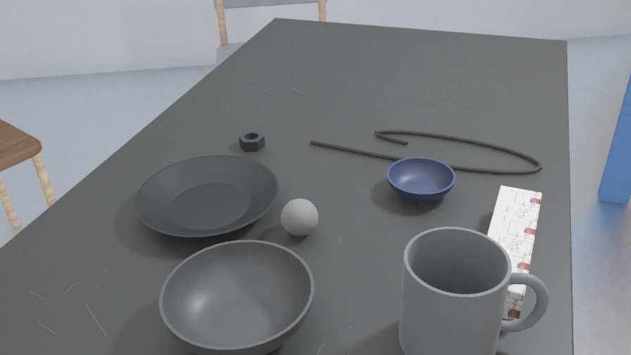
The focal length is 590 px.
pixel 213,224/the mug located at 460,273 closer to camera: The mug located at 460,273.
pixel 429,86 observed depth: 1013 millimeters.
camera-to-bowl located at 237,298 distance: 601 millimeters.
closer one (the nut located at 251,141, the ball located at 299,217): The ball.
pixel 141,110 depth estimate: 2861 millimeters.
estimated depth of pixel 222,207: 733 millimeters.
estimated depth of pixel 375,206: 732 millimeters.
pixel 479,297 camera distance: 463 millimeters.
